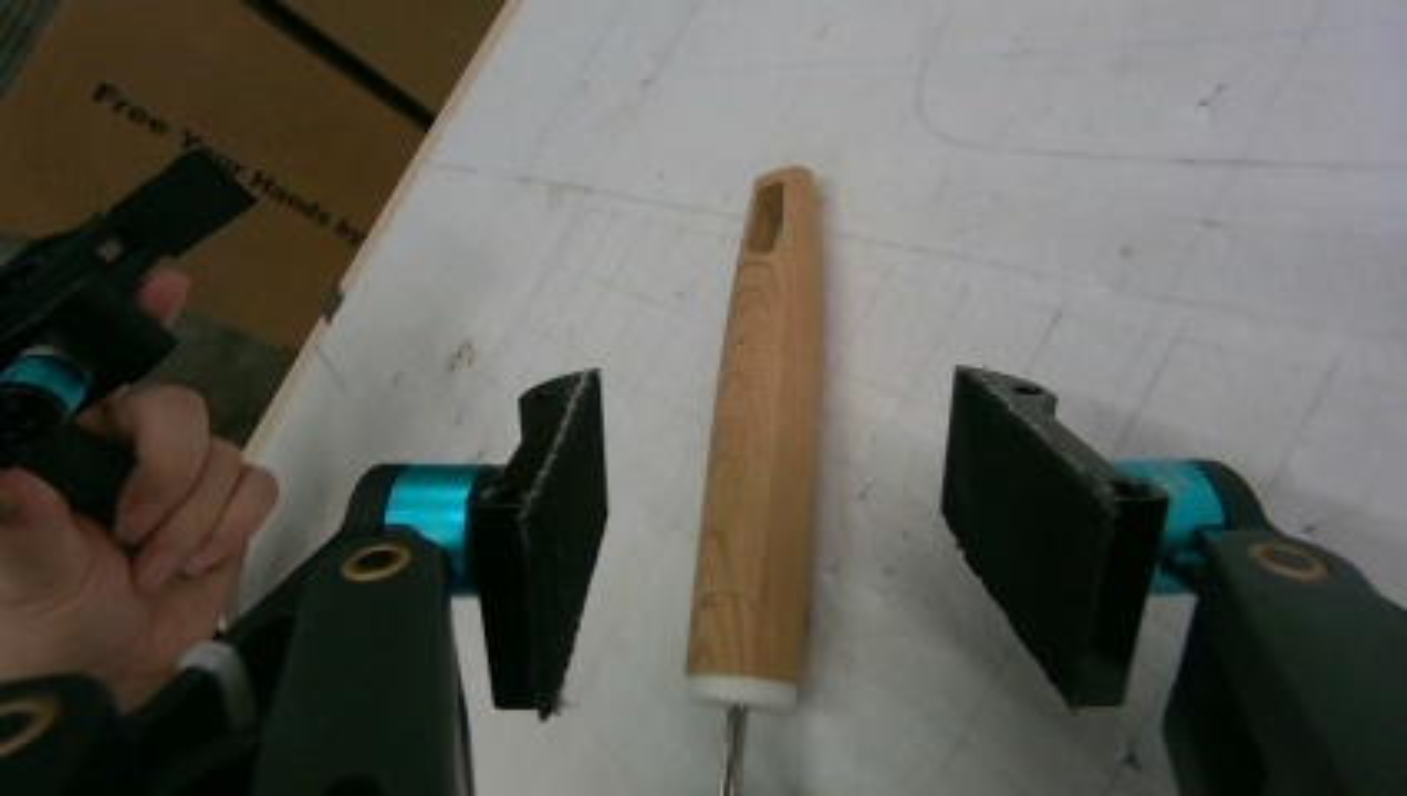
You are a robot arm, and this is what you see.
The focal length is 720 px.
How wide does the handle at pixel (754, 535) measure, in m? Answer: about 0.020 m
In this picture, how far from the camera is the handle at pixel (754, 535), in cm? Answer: about 13.3 cm
